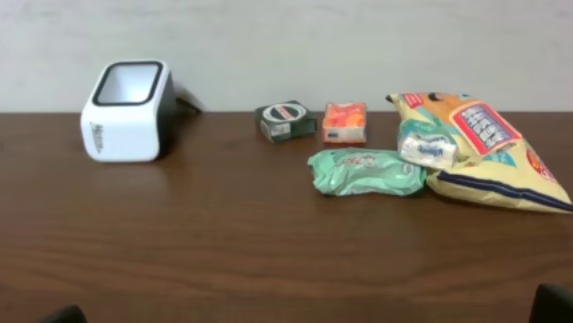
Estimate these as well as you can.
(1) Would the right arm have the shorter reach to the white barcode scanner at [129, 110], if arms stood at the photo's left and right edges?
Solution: no
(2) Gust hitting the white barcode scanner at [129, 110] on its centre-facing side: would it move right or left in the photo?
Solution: left
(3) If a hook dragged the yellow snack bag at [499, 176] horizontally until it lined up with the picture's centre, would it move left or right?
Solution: left
